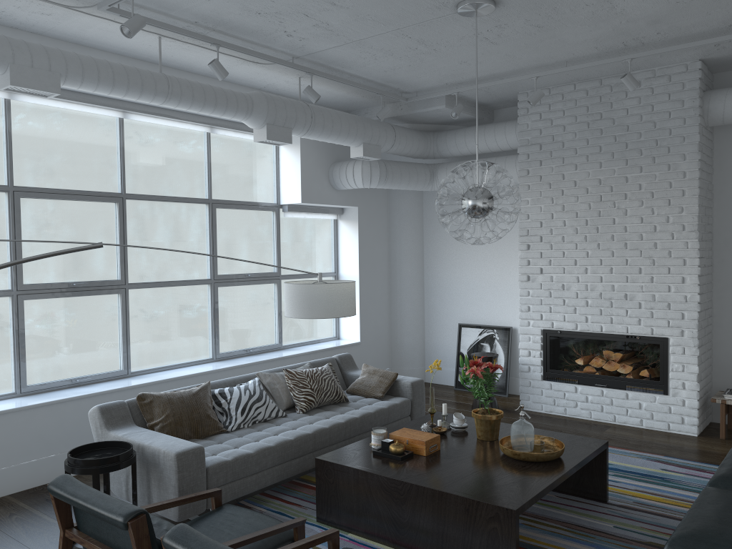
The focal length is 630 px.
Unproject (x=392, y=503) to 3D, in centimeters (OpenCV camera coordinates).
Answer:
(14, 126, 348)

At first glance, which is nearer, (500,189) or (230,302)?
(500,189)

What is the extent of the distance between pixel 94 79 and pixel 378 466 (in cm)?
304

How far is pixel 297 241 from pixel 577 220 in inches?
872

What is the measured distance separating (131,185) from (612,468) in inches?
801

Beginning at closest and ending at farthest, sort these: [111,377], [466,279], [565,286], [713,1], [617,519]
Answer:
[617,519] → [713,1] → [111,377] → [565,286] → [466,279]

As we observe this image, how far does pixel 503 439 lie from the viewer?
394cm

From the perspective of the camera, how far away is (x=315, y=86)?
6037 mm

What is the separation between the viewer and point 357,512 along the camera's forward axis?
11.9 ft

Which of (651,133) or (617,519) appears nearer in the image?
(617,519)

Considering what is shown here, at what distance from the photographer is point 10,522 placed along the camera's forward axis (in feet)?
12.9

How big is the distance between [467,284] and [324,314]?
13.6ft

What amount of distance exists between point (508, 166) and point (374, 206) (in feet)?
5.68

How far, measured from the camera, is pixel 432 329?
25.7ft

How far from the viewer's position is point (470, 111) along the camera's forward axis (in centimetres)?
678

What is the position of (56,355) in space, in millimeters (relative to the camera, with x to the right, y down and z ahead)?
(-9193, 2412, 18849)

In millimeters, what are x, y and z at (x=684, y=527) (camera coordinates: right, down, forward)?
(1350, 1074, 2687)

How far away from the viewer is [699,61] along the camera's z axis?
5.35 m

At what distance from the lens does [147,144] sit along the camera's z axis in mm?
22491

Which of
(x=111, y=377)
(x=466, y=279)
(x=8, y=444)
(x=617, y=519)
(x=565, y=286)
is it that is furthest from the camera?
(x=466, y=279)

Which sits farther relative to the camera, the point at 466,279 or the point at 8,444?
the point at 466,279

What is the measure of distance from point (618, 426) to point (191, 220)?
829 inches

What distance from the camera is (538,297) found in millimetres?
6335
